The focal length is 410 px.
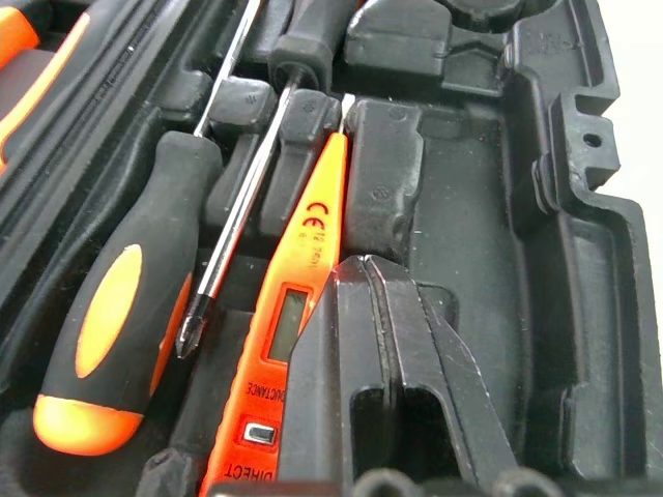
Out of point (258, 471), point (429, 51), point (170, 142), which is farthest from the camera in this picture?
point (429, 51)

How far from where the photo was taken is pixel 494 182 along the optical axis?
4.98 inches

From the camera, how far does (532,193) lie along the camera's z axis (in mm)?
112

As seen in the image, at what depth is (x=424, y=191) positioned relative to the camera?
126mm

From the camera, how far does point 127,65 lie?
123mm

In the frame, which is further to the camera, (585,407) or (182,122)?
(182,122)

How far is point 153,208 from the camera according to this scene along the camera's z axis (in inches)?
4.12

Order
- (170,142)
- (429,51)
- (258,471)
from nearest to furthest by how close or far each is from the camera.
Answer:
(258,471)
(170,142)
(429,51)

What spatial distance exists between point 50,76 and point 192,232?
2.84 inches

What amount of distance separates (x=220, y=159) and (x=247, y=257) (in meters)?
0.029

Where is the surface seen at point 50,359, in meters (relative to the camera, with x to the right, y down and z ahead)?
(-0.065, 0.025, 0.094)

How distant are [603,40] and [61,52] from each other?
0.173 metres

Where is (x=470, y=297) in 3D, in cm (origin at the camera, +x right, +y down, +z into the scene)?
(3.8, 1.3, 11.0)

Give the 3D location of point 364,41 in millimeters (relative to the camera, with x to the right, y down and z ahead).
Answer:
(11, -72, 139)

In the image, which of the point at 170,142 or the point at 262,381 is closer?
the point at 262,381

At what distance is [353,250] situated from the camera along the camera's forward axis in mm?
107

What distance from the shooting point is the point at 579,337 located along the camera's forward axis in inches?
3.59

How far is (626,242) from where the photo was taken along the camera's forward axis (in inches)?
3.81

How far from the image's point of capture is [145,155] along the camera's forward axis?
11.7 centimetres

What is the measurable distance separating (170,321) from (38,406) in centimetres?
3.0

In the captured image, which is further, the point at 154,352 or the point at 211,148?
the point at 211,148

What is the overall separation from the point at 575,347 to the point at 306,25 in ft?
0.411

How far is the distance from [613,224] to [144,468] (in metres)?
0.121
